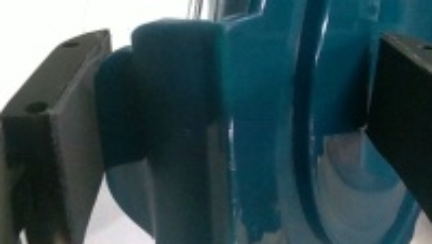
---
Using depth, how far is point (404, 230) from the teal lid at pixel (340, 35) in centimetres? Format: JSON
{"estimate_cm": 10.7}
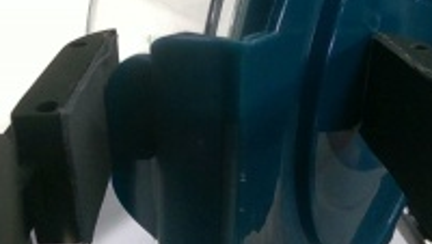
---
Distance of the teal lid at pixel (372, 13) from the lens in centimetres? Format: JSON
{"estimate_cm": 10.7}
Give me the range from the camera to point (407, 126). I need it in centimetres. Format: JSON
{"estimate_cm": 9.4}
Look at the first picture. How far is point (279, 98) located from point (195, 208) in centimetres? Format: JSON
{"estimate_cm": 2.7}
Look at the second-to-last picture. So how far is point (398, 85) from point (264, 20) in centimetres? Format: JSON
{"estimate_cm": 3.6}
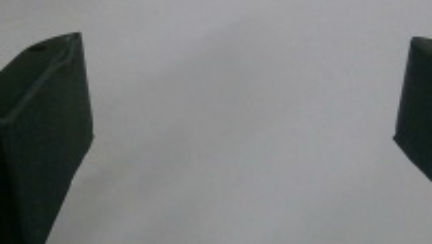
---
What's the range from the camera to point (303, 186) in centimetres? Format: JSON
{"estimate_cm": 16.2}
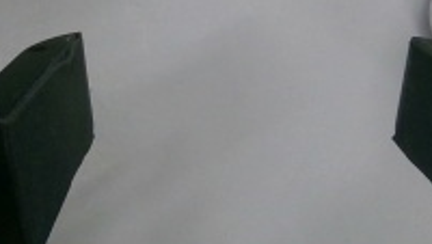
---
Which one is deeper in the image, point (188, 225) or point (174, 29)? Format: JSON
{"estimate": "point (174, 29)"}
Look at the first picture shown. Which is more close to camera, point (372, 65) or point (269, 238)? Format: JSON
{"estimate": "point (269, 238)"}
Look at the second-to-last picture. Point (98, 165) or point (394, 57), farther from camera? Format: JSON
{"estimate": "point (394, 57)"}
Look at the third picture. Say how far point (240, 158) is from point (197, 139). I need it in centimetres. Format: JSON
{"estimate_cm": 1.6}
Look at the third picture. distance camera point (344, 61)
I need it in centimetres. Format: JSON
{"estimate_cm": 18.6}
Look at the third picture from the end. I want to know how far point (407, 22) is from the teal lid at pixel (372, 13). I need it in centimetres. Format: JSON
{"estimate_cm": 3.2}
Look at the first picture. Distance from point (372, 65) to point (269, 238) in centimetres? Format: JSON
{"estimate_cm": 5.5}
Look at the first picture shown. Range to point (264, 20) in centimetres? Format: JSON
{"estimate_cm": 8.6}
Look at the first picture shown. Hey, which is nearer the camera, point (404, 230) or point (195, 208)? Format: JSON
{"estimate": "point (195, 208)"}
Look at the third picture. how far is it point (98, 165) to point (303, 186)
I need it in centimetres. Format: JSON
{"estimate_cm": 6.9}
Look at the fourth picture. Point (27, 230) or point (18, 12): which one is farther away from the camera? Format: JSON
{"estimate": "point (18, 12)"}
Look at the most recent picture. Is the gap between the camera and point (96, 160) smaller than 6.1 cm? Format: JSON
{"estimate": false}
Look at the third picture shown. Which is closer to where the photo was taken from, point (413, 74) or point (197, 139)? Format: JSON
{"estimate": "point (413, 74)"}
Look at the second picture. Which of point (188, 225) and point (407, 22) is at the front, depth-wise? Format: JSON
{"estimate": "point (188, 225)"}
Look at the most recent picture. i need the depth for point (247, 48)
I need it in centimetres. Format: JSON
{"estimate_cm": 17.8}
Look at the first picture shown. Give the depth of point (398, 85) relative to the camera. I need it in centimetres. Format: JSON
{"estimate_cm": 10.1}
